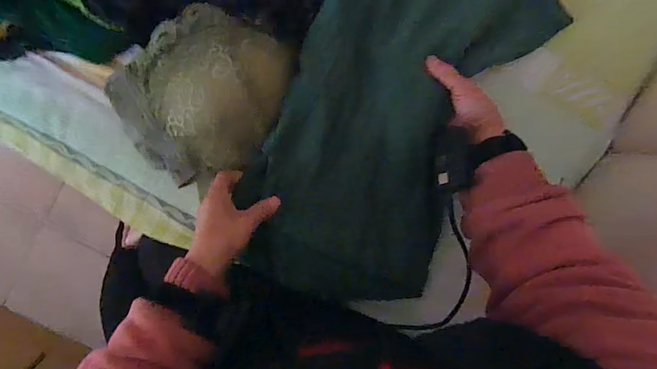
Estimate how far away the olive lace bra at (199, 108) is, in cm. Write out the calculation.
Edges: (261, 29), (149, 161)
Actual span ~ 18.8 cm
Apparent span = sqrt((261 - 149)**2 + (161 - 29)**2) = 173 px
Focal length ~ 370 px
Depth = focal length * actual span / apparent span = 370 * 18.8 / 173 = 40.2 cm
